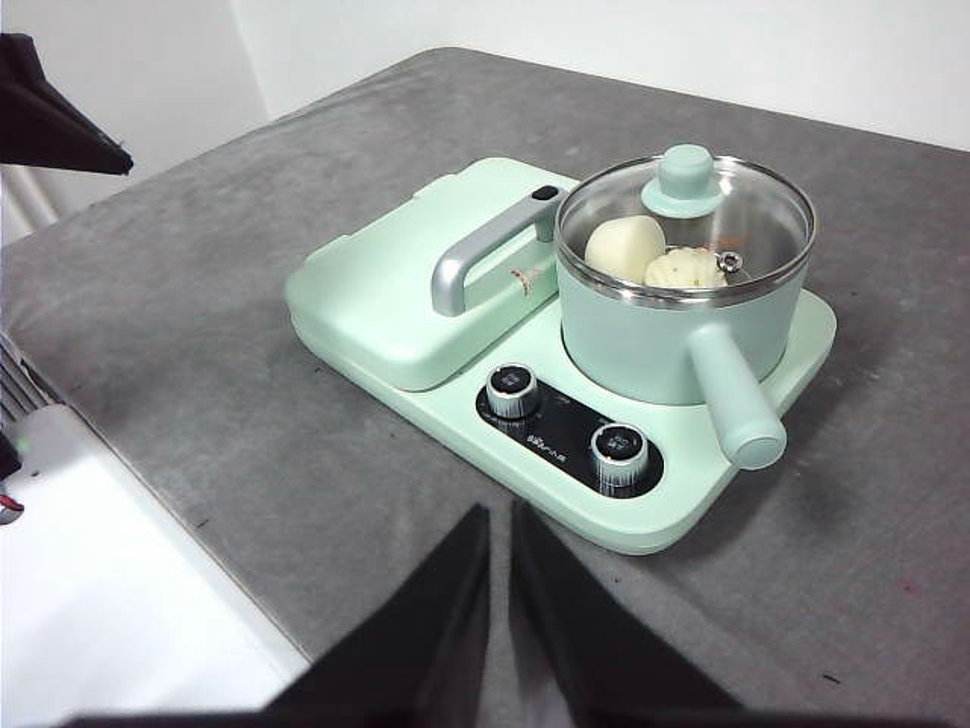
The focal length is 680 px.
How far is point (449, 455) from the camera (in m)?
0.494
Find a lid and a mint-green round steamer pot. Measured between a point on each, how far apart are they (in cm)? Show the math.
Lid: at (729, 205), depth: about 44.2 cm
Mint-green round steamer pot: at (655, 345), depth: about 40.3 cm
Gap across the image: about 10.7 cm
Depth gap = 44.2 - 40.3 = 3.9 cm
Total distance = sqrt(gap across the image^2 + depth gap^2) = sqrt(10.7^2 + 3.9^2) = 11.4 cm
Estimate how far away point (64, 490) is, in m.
0.511
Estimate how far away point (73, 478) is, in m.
0.519
